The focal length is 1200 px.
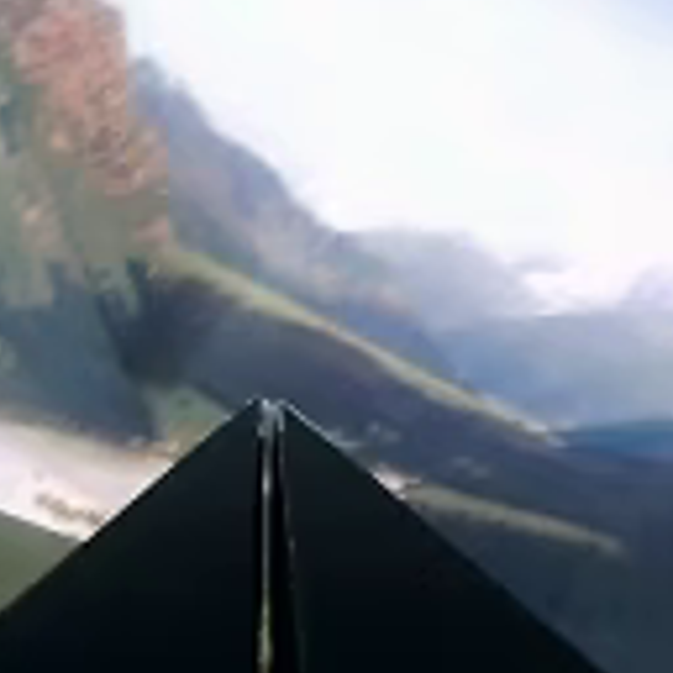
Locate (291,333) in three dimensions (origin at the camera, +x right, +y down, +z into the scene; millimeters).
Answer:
(-26, -2, 706)

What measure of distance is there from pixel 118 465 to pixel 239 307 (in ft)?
0.408

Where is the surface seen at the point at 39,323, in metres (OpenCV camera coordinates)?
(-0.185, -0.008, 0.740)

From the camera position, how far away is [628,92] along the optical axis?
0.798 metres

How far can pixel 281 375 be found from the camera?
2.254ft

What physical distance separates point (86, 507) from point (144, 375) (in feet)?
0.294

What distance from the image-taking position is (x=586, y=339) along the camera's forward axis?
675 millimetres

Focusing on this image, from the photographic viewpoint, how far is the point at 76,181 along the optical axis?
820 mm

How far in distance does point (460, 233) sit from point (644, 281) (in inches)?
4.40

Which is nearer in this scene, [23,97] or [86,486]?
[86,486]

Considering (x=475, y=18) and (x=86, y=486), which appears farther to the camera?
(x=475, y=18)

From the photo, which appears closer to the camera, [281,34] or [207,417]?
[207,417]

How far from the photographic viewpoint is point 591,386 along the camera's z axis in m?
0.655

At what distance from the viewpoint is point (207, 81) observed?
0.867 meters

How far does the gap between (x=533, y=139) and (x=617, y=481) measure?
0.259 m

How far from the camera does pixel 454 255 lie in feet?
2.388

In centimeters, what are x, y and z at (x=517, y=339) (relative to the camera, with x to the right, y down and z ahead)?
(10.1, 0.1, 68.1)

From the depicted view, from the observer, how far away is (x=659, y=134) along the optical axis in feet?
2.523

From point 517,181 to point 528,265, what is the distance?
0.072 meters

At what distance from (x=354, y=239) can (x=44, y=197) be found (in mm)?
224

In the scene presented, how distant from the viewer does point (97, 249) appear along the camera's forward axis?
774 mm
